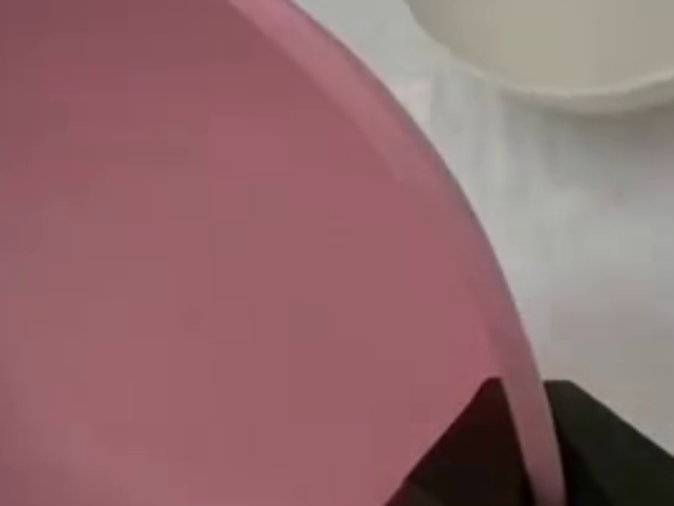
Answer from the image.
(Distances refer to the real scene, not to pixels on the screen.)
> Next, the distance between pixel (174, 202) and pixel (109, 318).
2.6 cm
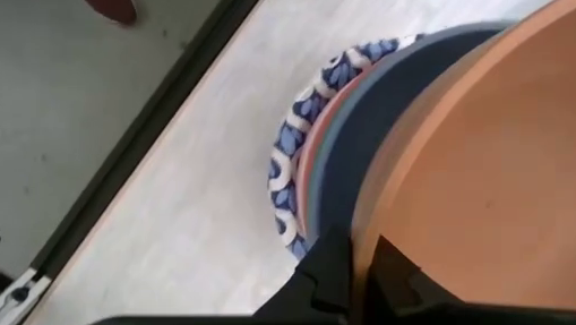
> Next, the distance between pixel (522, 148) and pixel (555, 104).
1.7 cm
